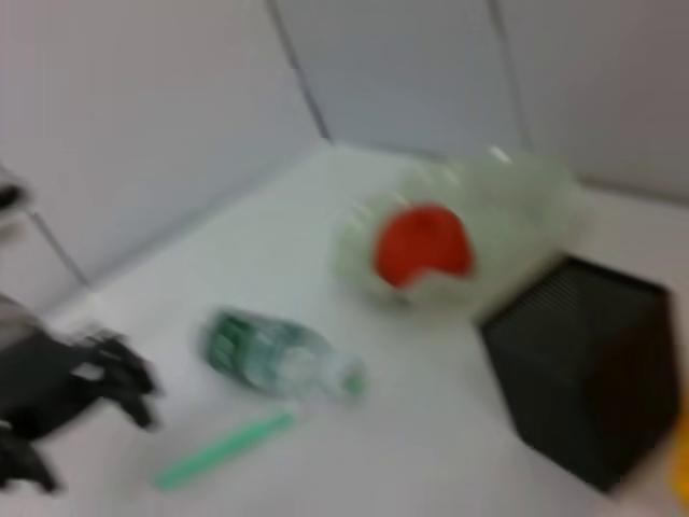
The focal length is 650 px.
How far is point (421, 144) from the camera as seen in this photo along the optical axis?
80.9 cm

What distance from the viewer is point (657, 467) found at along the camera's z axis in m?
0.369

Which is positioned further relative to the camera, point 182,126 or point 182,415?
point 182,126

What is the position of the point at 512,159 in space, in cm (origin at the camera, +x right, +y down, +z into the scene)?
(15.3, -9.5, 61.8)

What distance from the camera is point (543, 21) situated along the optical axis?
0.557 metres

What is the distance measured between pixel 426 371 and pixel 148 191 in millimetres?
547

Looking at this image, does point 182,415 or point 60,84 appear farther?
point 60,84

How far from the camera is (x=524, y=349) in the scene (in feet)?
1.113

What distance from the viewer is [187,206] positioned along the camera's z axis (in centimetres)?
92.7

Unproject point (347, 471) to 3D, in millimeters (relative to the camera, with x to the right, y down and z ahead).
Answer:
(-3, 145, 450)

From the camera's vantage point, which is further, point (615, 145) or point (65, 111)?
point (65, 111)

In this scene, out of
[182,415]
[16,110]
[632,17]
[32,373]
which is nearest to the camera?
[32,373]

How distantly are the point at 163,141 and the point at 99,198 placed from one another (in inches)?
4.42

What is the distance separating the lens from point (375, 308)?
1.919 feet

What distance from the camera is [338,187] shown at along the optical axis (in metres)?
0.820

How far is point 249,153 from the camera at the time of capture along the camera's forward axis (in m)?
0.948

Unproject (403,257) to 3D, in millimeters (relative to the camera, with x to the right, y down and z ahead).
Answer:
(43, -2, 543)

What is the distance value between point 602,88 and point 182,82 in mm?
546

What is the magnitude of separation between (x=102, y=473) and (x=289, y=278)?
25.3 centimetres

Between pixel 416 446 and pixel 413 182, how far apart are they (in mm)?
292

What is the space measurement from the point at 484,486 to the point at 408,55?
1.597 feet

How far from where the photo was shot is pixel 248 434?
0.514 m

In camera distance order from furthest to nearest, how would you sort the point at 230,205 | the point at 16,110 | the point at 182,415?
the point at 230,205 > the point at 16,110 > the point at 182,415
